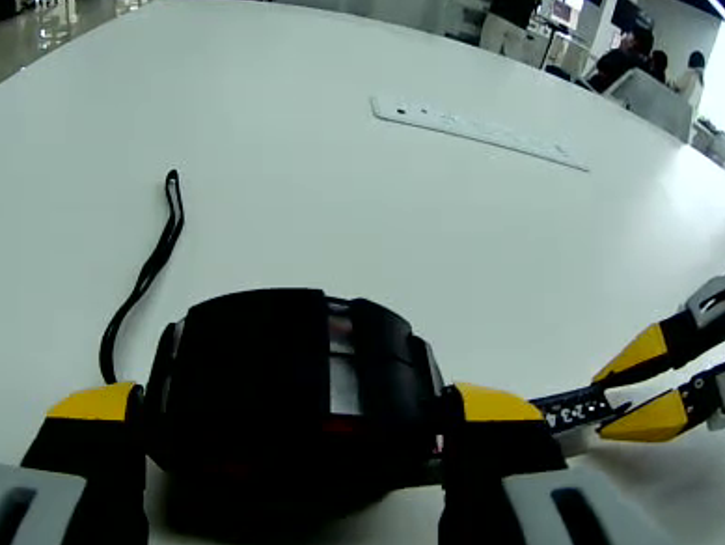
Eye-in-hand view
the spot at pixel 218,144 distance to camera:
279 millimeters.
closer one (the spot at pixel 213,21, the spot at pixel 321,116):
The spot at pixel 321,116.
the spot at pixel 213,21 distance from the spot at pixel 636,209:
719 millimeters.
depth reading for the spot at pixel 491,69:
703 millimeters.
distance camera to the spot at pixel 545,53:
2787 millimeters.
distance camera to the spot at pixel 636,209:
411 millimeters.
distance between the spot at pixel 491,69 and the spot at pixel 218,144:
650 millimeters.
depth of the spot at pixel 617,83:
2200 millimeters.
